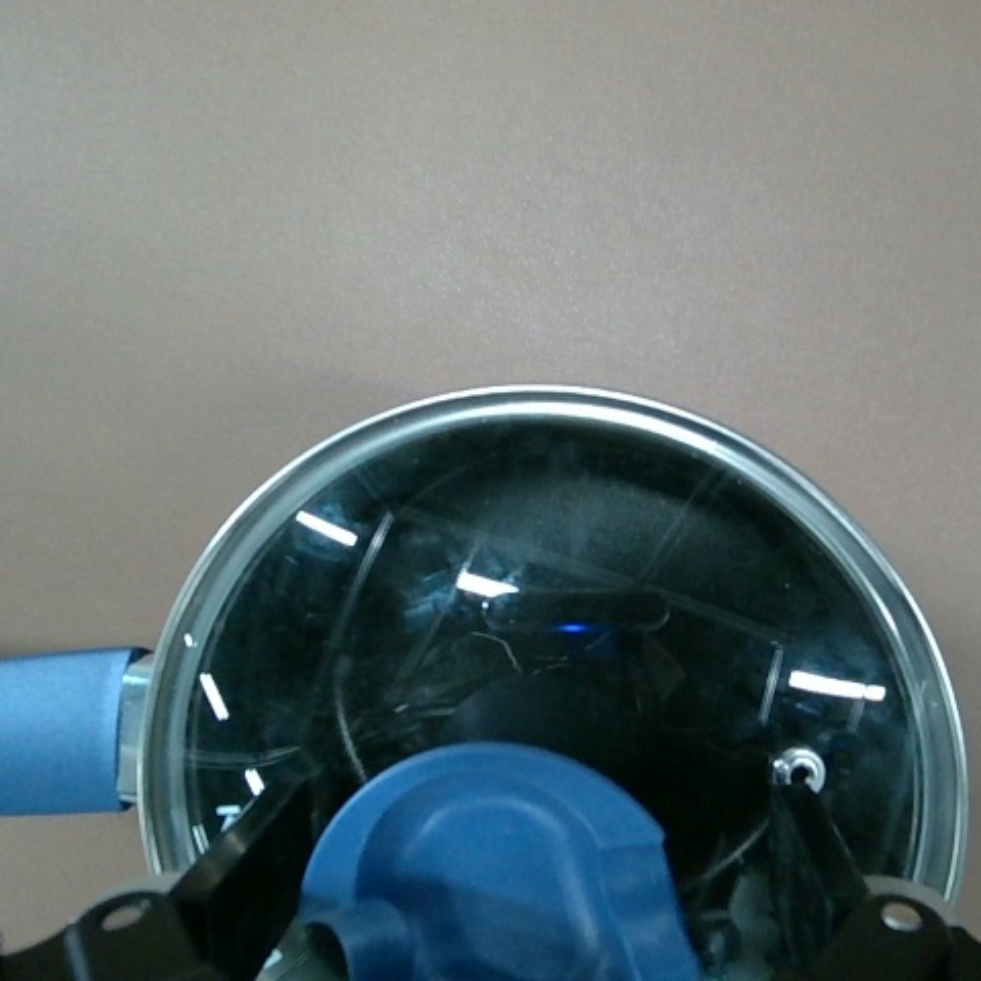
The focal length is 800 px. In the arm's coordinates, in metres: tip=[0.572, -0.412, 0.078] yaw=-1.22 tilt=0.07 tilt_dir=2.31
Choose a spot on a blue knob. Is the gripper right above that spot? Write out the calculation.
Blue knob: pixel (497, 859)
Spot straight below the gripper: (543, 798)
Gap right in the picture ≈ -0.001 m
Gap up in the picture ≈ 0.011 m (measured parallel to the ground, though from here the point appears below the landing spot)
Picture right, in the arm's axes = (cos(yaw), sin(yaw)) = (cos(-1.22), sin(-1.22)) = (0.344, -0.939)
Picture up, in the arm's axes = (-sin(yaw), cos(yaw)) = (0.939, 0.344)
Move = gap right × picture right + gap up × picture up = -0.001 × (0.344, -0.939) + 0.011 × (0.939, 0.344) = (0.010, 0.005) m
Target = tip + move = (0.572, -0.412) + (0.010, 0.005) = (0.582, -0.407) m
Distance to move = √(0.010² + 0.005²) = 0.011 m
Lined up (within 0.02 m)? 0.011 < 0.02, so yes
